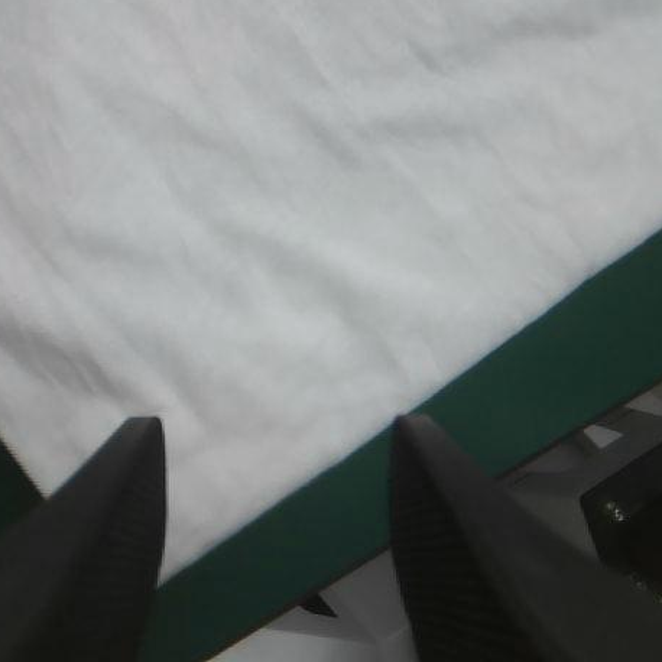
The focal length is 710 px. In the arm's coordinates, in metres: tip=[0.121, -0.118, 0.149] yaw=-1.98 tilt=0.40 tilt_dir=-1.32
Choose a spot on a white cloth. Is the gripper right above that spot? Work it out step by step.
White cloth: pixel (243, 205)
Going straight down, the gripper lands at: (190, 365)
Offset right in the image ≈ 0.017 m
Offset up in the image ≈ 0.043 m
Image right, in the arm's axes = (cos(yaw), sin(yaw)) = (cos(-1.98), sin(-1.98)) = (-0.398, -0.917)
Image up, in the arm's axes = (-sin(yaw), cos(yaw)) = (0.917, -0.398)
Move = offset right × image right + offset up × image up = 0.017 × (-0.398, -0.917) + 0.043 × (0.917, -0.398) = (0.033, -0.033) m
Goal = tip + move = (0.121, -0.118) + (0.033, -0.033) = (0.154, -0.151) m
Length of the move = √(0.033² + (-0.033)²) = 0.047 m
Lined up (within 0.02 m)? 0.047 ≥ 0.02, so no
